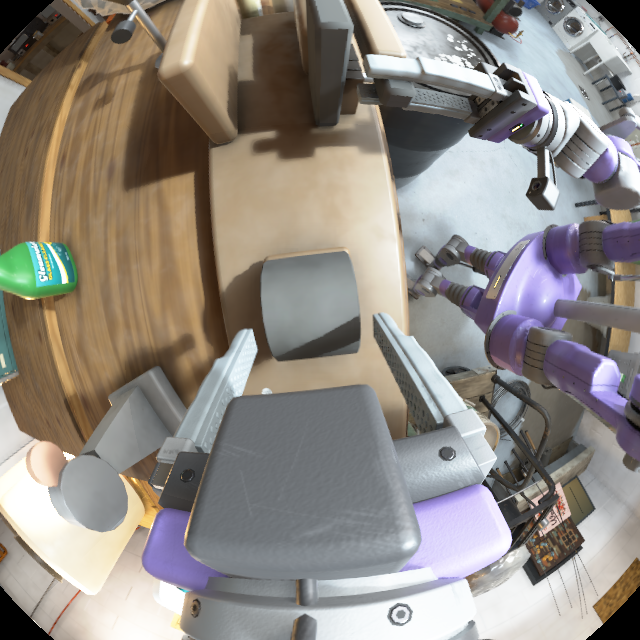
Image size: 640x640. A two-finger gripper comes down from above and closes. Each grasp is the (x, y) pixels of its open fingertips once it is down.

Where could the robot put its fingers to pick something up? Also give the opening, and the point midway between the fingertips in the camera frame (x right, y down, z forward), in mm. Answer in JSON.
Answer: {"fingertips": [[258, 314], [365, 301]], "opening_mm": 90, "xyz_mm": [-7, -10, 204]}

